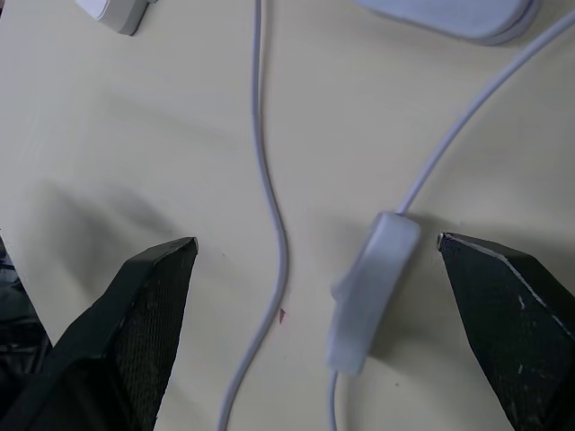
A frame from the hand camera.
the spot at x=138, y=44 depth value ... 0.278 m
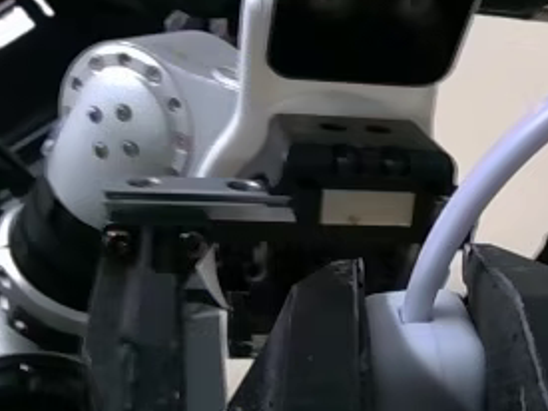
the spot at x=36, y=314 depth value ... 0.284 m
